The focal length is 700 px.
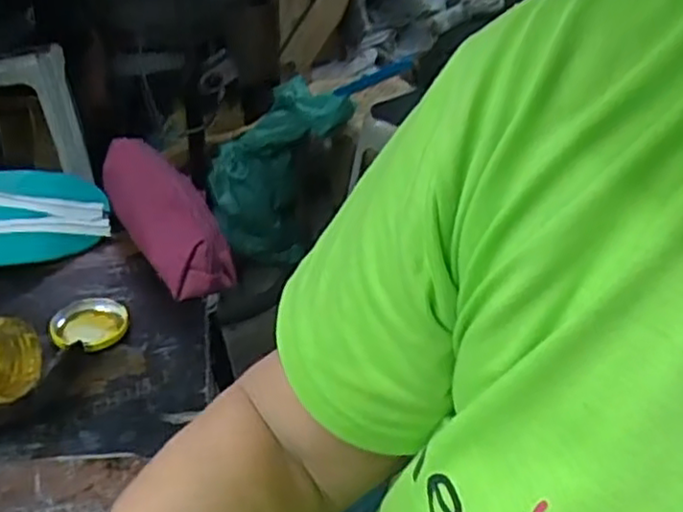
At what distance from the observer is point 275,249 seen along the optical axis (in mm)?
1694

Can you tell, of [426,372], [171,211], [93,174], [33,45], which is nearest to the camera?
[426,372]

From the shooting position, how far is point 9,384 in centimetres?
47.0

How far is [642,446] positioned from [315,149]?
151.3 cm

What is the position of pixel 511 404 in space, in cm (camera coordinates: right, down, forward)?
(5.4, 4.7, 22.2)

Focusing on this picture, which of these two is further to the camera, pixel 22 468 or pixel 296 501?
pixel 22 468

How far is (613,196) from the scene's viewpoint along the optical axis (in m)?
0.20

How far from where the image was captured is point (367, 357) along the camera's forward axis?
282 millimetres

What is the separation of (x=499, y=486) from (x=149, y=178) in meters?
0.50

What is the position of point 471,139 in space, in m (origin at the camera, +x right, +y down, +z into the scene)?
(0.042, -0.038, 0.228)

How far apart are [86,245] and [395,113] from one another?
0.80 metres

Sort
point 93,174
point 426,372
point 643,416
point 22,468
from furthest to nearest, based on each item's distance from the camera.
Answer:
point 93,174, point 22,468, point 426,372, point 643,416

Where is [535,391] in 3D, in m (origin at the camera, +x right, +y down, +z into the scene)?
(0.059, 0.041, 0.215)

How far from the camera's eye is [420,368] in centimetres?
26.3

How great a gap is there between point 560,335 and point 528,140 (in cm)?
6.0

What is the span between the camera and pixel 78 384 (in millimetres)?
517

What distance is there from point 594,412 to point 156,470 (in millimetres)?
213

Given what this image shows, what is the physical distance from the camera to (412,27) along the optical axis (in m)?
1.83

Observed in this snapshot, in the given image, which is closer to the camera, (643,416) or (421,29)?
(643,416)

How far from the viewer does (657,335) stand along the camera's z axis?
0.627ft

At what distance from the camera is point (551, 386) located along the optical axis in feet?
0.69

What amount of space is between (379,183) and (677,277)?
0.413ft

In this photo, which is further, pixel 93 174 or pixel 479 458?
pixel 93 174
